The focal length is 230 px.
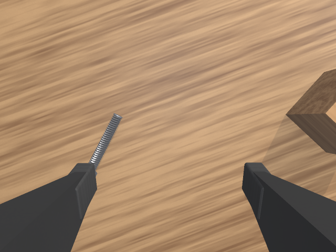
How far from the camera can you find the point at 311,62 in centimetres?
19.1

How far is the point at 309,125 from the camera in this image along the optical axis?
176 millimetres

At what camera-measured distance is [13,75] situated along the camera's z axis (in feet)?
0.609

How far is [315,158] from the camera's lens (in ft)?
0.635

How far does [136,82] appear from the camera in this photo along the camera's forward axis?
0.617 feet

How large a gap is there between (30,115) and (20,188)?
6.0 centimetres

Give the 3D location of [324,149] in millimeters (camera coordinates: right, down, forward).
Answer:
(129, 19, 191)

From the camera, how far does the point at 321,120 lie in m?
0.156

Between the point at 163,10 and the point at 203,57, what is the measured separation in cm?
4.9

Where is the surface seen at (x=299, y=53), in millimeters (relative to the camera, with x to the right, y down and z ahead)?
(108, -60, 190)

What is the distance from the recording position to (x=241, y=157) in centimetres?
19.2

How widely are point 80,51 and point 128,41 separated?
1.56 inches

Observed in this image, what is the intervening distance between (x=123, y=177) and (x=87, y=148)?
1.50 inches

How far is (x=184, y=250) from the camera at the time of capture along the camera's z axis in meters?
0.194

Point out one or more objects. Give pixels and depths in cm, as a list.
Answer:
- bolt [104, 141]: 18.0 cm
